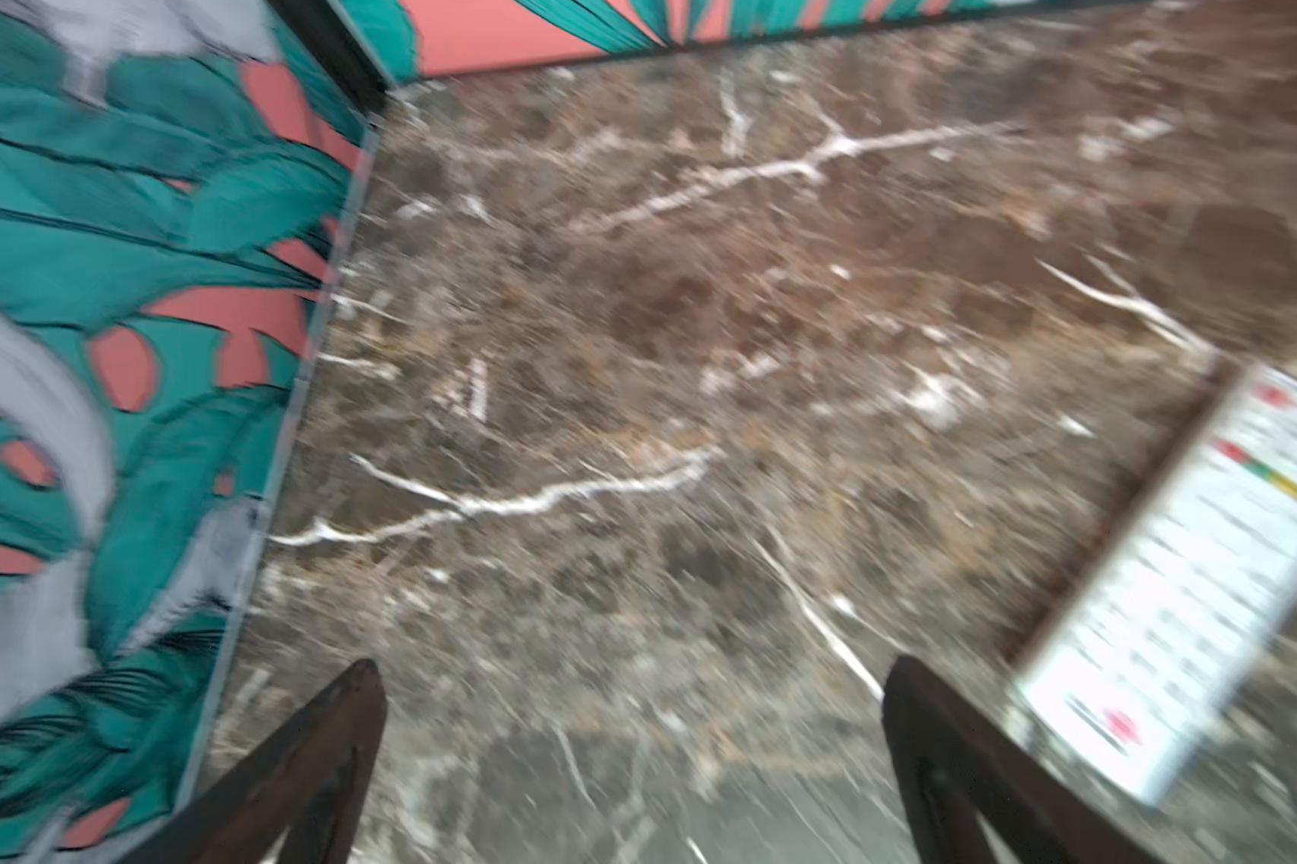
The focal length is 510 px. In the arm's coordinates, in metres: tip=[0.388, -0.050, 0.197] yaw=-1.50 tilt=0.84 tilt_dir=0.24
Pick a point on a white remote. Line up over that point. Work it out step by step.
White remote: pixel (1217, 552)
Where the gripper would land: (692, 631)
Offset right in the picture ~ 0.225 m
Offset up in the picture ~ 0.029 m
Picture right, in the arm's axes = (cos(yaw), sin(yaw)) = (cos(-1.50), sin(-1.50)) = (0.071, -0.997)
Picture up, in the arm's axes = (-sin(yaw), cos(yaw)) = (0.997, 0.071)
Move = offset right * picture right + offset up * picture up = 0.225 * (0.071, -0.997) + 0.029 * (0.997, 0.071) = (0.045, -0.222) m
New position = tip + move = (0.388, -0.050) + (0.045, -0.222) = (0.433, -0.272) m
Length of the move = sqrt(0.045**2 + (-0.222)**2) = 0.227 m
Lined up already (within 0.02 m)? 0.227 >= 0.02, so no
